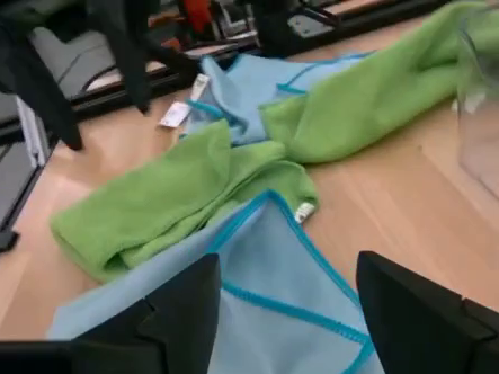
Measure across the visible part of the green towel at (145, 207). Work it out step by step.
Real size: about 21.1 cm
Endpoints: (58, 240), (285, 156)
Size in pixels = sqrt((285 - 58)^2 + (240 - 156)^2) = 242 px
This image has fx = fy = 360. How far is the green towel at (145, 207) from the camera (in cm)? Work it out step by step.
Distance = focal length * real size / size in pixels = 360 * 21.1 / 242 = 31.4 cm
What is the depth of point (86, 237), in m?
0.297
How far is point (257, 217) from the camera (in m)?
0.277
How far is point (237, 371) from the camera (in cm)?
21.0
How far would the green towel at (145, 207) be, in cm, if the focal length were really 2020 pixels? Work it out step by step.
Distance = focal length * real size / size in pixels = 2020 * 21.1 / 242 = 176.1 cm
